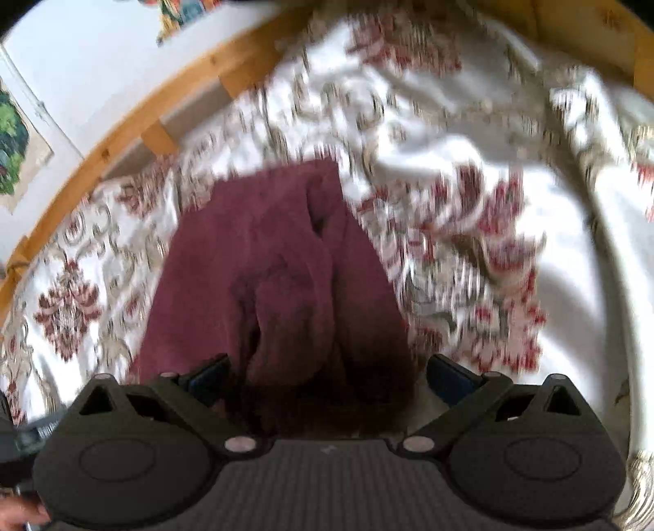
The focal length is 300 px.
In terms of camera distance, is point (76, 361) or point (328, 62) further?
point (76, 361)

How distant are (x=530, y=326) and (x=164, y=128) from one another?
0.65 meters

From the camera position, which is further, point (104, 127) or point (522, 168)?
point (104, 127)

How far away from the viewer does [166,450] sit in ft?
0.17

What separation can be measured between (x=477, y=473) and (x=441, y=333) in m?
0.14

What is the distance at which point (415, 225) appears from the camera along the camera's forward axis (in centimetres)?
22.7

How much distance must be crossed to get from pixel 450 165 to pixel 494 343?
5.26 inches

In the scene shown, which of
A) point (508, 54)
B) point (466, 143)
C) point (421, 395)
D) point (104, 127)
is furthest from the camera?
point (104, 127)

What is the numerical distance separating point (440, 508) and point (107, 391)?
0.09 meters

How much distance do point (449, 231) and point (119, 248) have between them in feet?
1.80

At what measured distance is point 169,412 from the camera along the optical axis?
2.63 inches

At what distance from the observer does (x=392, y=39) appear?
0.892 feet

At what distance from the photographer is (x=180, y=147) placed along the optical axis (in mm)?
523

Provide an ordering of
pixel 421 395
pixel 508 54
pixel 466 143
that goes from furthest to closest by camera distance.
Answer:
pixel 508 54 → pixel 466 143 → pixel 421 395

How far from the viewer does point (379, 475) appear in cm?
4.8

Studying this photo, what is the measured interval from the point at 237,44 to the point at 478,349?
1.939ft

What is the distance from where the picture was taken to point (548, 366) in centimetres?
13.1

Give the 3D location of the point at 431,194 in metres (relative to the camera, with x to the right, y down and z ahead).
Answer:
(0.078, -0.069, 0.218)

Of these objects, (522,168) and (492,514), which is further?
(522,168)

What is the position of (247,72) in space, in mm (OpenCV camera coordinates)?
(-154, -396, 451)

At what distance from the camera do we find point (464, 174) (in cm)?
19.3

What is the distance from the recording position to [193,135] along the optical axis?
521mm

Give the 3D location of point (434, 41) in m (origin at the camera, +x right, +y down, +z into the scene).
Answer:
(0.126, -0.292, 0.261)
